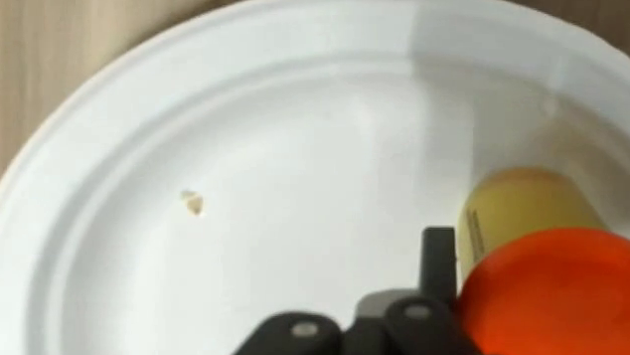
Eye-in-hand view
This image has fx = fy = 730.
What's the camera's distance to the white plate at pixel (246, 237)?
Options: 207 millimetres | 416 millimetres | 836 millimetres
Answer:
207 millimetres
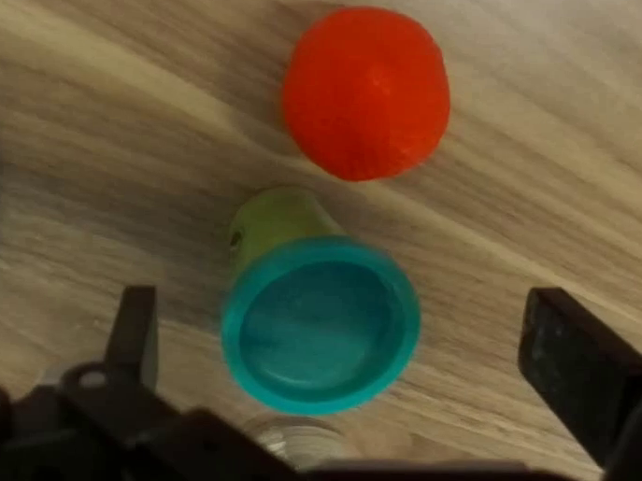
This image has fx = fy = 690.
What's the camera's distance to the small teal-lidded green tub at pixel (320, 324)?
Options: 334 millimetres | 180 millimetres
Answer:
180 millimetres
